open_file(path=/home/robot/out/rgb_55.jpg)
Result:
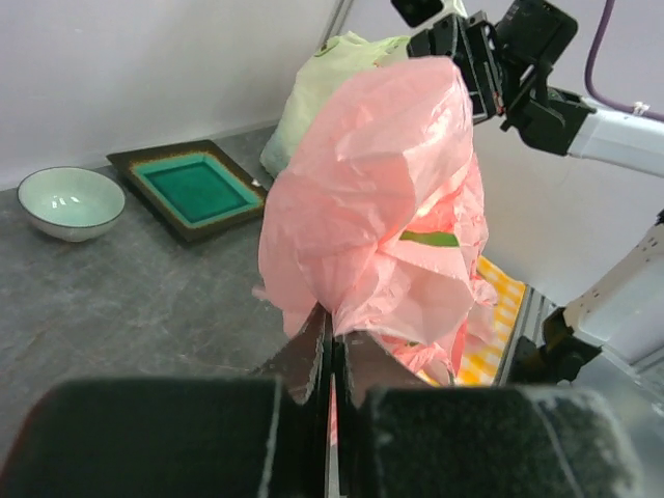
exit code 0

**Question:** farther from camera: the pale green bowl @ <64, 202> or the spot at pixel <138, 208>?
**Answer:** spot at pixel <138, 208>

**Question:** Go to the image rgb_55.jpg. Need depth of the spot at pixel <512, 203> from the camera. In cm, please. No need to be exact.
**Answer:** 92

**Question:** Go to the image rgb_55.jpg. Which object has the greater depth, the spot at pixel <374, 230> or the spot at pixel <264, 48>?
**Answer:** spot at pixel <264, 48>

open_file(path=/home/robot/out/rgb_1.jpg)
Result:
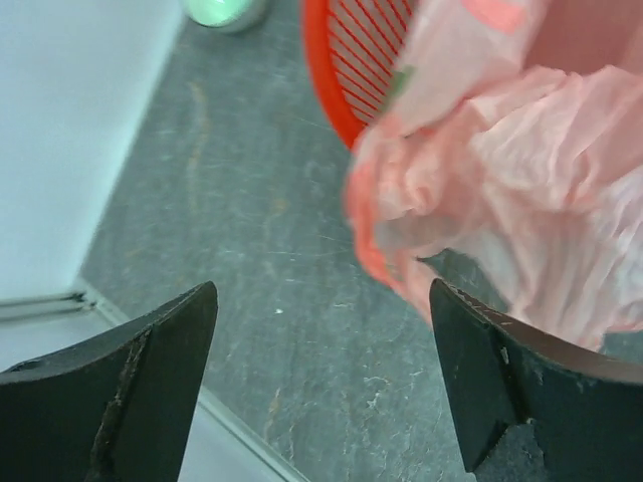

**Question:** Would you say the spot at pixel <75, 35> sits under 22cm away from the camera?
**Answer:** no

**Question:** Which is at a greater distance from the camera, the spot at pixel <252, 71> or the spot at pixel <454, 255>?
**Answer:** spot at pixel <252, 71>

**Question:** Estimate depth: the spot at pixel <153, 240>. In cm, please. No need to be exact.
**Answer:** 55

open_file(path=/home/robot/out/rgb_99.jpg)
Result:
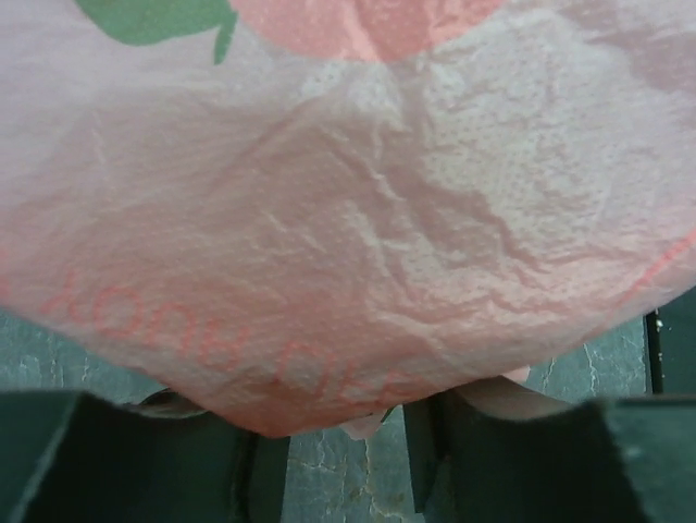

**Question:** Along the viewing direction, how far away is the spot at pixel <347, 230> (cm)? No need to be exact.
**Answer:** 6

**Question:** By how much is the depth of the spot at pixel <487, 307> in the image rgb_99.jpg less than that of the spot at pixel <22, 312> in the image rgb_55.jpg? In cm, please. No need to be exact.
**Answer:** 37

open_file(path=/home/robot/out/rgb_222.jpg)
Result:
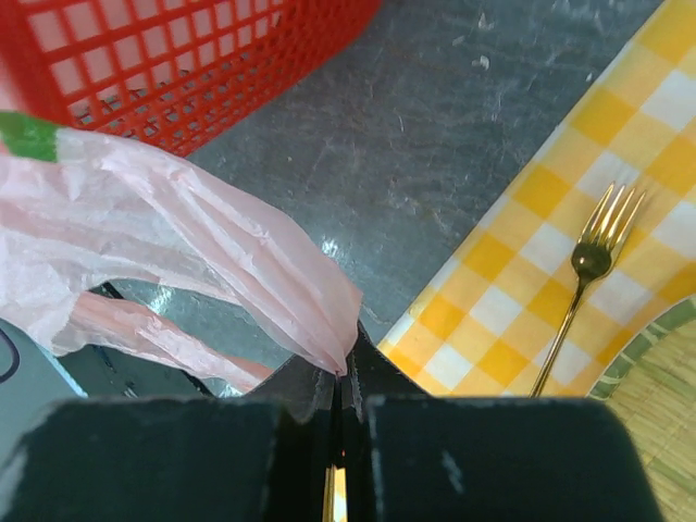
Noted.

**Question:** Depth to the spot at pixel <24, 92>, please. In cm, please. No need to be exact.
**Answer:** 13

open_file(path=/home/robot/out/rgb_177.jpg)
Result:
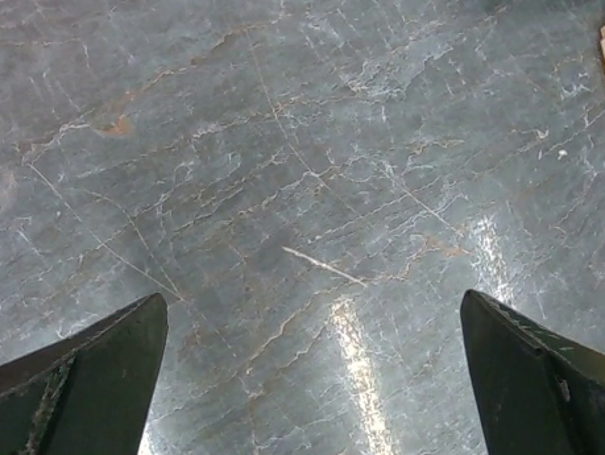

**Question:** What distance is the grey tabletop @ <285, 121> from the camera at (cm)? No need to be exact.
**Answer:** 37

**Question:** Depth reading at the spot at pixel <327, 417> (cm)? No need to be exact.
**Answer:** 35

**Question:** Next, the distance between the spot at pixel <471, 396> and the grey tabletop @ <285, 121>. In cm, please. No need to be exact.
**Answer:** 25

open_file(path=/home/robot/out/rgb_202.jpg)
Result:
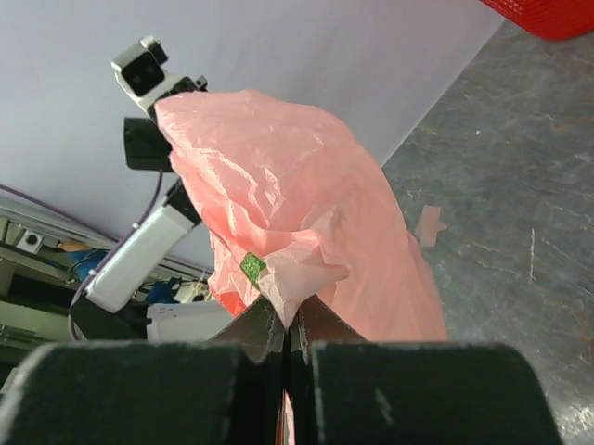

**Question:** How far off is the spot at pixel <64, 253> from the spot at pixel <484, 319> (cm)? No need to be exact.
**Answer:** 83

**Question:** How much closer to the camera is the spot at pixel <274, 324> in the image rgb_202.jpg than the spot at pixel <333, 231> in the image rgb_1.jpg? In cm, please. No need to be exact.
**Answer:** 36

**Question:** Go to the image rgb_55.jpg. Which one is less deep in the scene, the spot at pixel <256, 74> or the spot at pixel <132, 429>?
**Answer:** spot at pixel <132, 429>

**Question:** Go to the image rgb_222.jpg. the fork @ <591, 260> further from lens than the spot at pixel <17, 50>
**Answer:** yes

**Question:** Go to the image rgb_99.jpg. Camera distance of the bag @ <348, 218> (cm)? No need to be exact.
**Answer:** 6

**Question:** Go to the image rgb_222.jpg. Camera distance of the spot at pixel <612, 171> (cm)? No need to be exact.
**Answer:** 25

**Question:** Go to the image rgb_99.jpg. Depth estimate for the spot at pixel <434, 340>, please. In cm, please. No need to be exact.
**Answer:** 6

